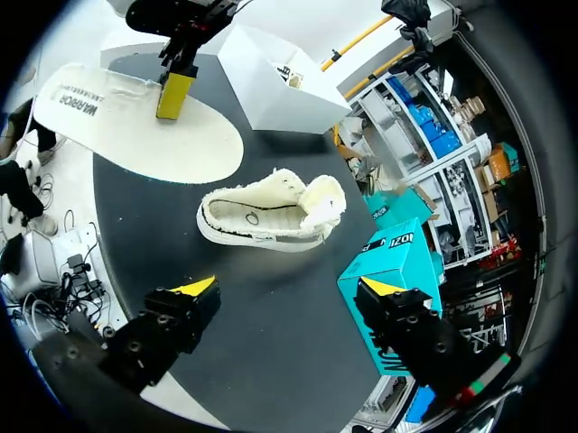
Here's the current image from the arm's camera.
Along the viewing direction, how far away is the shoe at column 271, row 212, in cm?
The shoe at column 271, row 212 sits about 34.8 centimeters away.
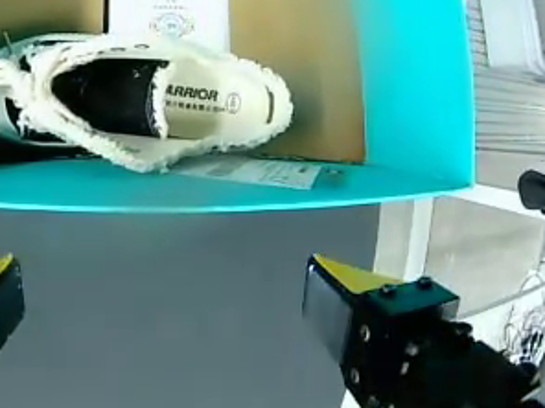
Along the viewing direction, how far away is pixel column 387, row 168, in cm?
Pixel column 387, row 168 sits about 33.0 centimeters away.
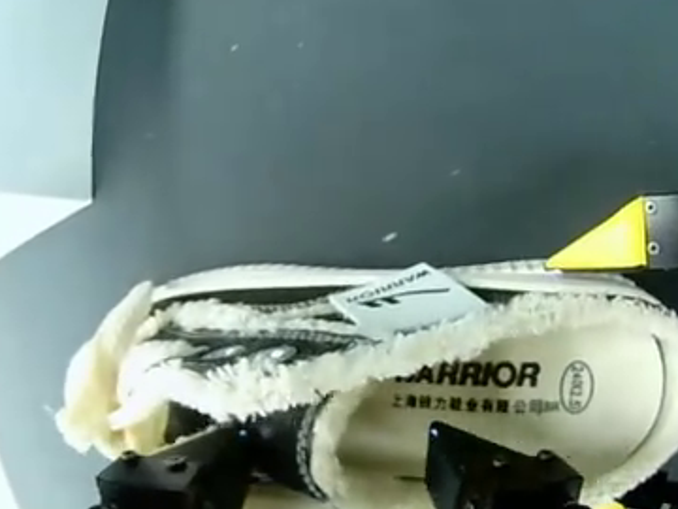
Along the viewing direction, how far away is pixel column 112, row 489, in cm?
Pixel column 112, row 489 sits about 6.4 centimeters away.
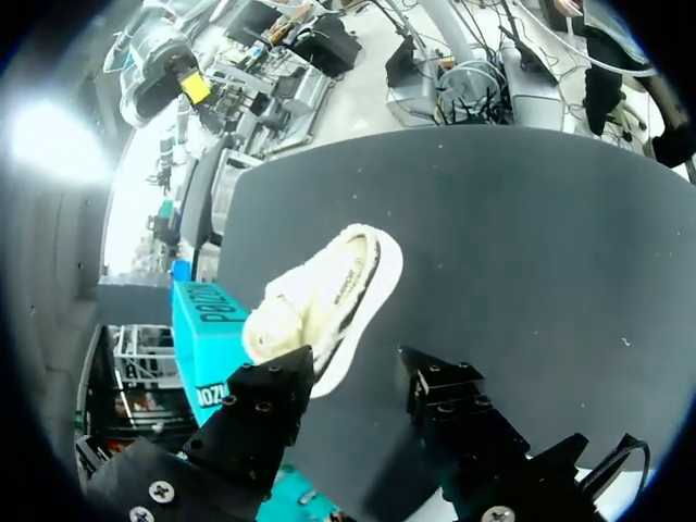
Along the viewing direction, how far away is pixel column 299, row 213, in cm?
Pixel column 299, row 213 sits about 39.6 centimeters away.
